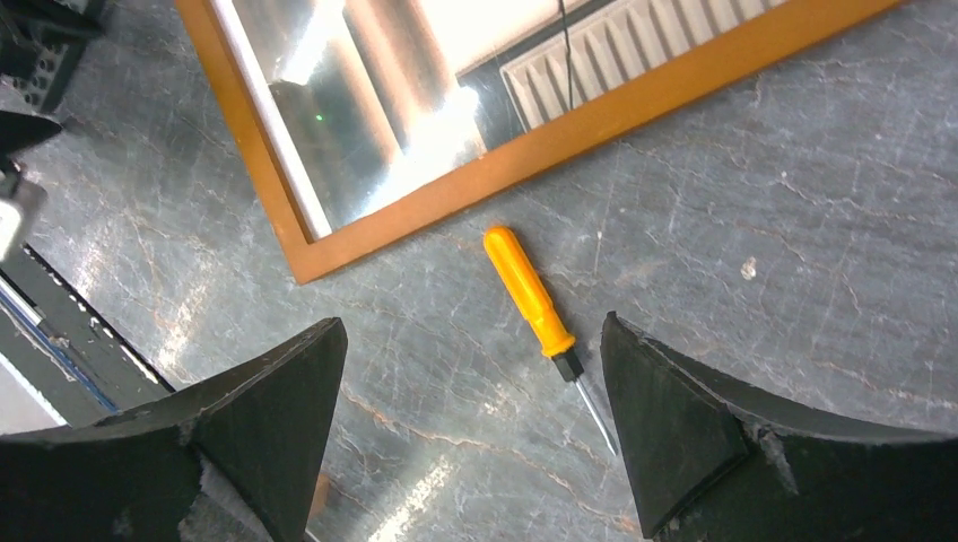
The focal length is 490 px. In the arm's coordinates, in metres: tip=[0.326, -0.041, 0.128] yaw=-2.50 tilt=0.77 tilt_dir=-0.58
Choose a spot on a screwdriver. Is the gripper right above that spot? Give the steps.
Screwdriver: at (510, 260)
Where the gripper would land: (545, 266)
Gap right in the picture ≈ -0.016 m
Gap up in the picture ≈ 0.005 m
Picture right, in the arm's axes = (cos(yaw), sin(yaw)) = (cos(-2.50), sin(-2.50)) = (-0.801, -0.598)
Picture up, in the arm's axes = (-sin(yaw), cos(yaw)) = (0.598, -0.801)
Move = gap right * picture right + gap up * picture up = -0.016 * (-0.801, -0.598) + 0.005 * (0.598, -0.801) = (0.016, 0.006) m
Target = tip + move = (0.326, -0.041) + (0.016, 0.006) = (0.342, -0.035) m
Distance to move = sqrt(0.016^2 + 0.006^2) = 0.017 m
Lined up (within 0.02 m)? 0.017 < 0.02, so yes
